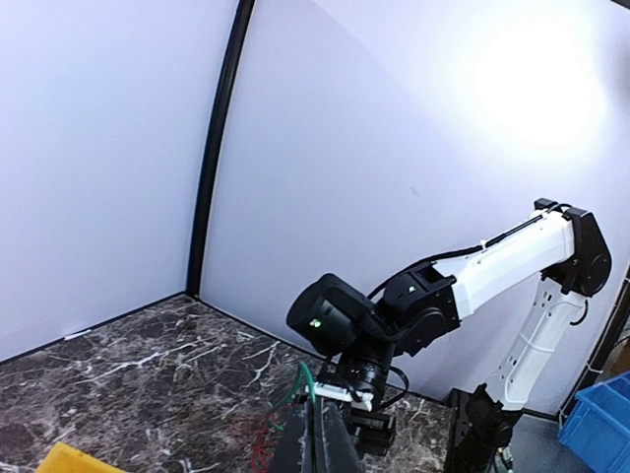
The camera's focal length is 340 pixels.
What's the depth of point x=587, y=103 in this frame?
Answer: 476 mm
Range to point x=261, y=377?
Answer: 601 mm
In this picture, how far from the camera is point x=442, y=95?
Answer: 600 mm
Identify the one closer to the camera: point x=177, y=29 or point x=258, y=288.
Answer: point x=177, y=29
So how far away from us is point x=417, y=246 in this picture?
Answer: 668 mm
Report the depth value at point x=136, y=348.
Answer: 579 mm
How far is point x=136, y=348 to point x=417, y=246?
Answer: 601 mm
